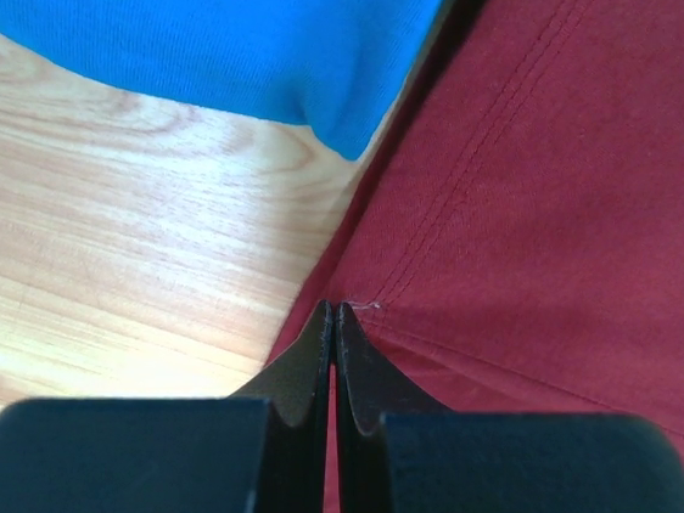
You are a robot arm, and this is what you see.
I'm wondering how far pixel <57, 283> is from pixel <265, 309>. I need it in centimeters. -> Approximately 7 cm.
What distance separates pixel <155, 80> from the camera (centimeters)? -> Approximately 9 cm.
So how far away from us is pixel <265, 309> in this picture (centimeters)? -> Approximately 16 cm.
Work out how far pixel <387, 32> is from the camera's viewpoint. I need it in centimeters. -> Approximately 9 cm.
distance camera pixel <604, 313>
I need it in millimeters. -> Approximately 170 mm.
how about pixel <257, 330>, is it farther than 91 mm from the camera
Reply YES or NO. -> YES.
